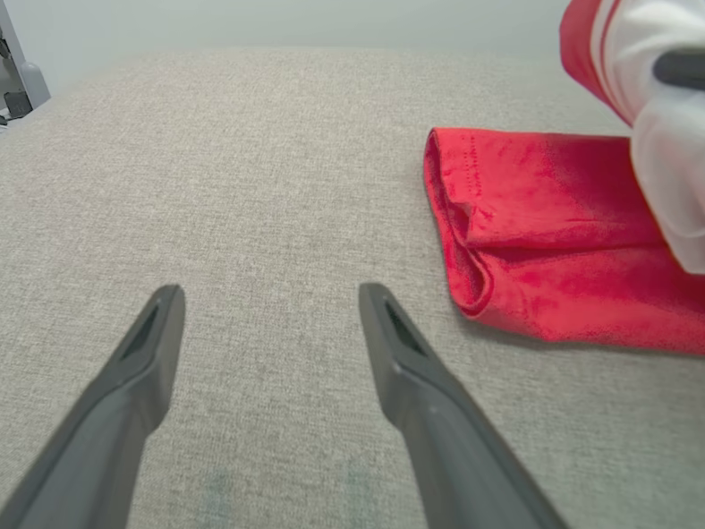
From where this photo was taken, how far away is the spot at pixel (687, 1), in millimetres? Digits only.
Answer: 154
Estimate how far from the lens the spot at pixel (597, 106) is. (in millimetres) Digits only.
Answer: 333
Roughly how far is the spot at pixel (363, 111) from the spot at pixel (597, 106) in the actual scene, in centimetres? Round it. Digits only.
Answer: 16
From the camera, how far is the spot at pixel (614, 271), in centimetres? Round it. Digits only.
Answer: 19
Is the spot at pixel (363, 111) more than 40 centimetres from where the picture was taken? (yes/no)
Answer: No
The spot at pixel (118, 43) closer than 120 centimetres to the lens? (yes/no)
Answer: Yes
